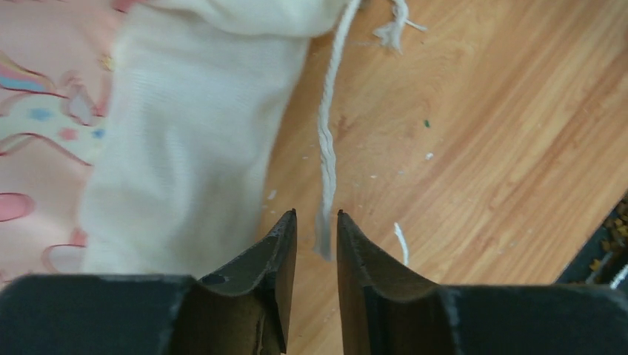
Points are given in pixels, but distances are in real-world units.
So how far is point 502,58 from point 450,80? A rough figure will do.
0.05 meters.
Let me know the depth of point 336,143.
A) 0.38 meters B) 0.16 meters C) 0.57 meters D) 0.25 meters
D) 0.25 meters
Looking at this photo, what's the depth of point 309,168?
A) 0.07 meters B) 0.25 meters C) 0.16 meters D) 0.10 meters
B) 0.25 meters
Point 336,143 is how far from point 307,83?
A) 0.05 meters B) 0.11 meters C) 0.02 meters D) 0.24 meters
A) 0.05 meters
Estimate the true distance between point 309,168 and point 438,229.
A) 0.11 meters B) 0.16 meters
A) 0.11 meters
